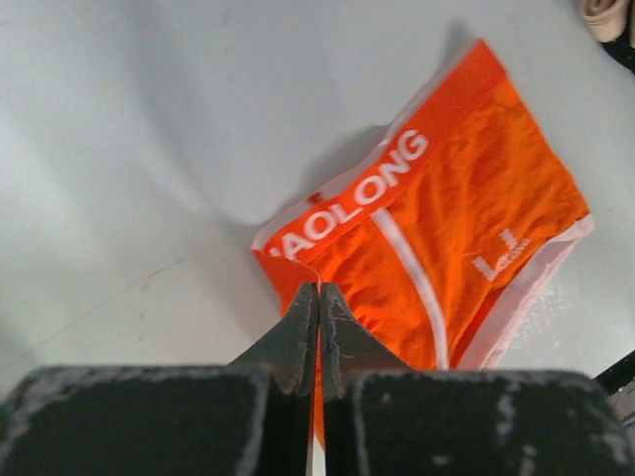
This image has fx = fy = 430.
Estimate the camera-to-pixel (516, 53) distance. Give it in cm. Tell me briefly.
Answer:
The camera is 28.6 centimeters from pixel (516, 53).
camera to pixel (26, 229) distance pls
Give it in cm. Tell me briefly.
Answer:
It's roughly 22.5 centimeters from the lens.
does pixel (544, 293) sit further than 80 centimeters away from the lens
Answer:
no
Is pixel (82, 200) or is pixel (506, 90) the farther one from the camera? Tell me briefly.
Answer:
It would be pixel (506, 90).
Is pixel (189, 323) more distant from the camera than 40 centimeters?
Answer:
no
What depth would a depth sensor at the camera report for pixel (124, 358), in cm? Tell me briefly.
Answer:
26.2 centimeters.
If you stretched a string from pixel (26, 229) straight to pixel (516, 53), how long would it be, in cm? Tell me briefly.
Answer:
approx 31.9 centimeters
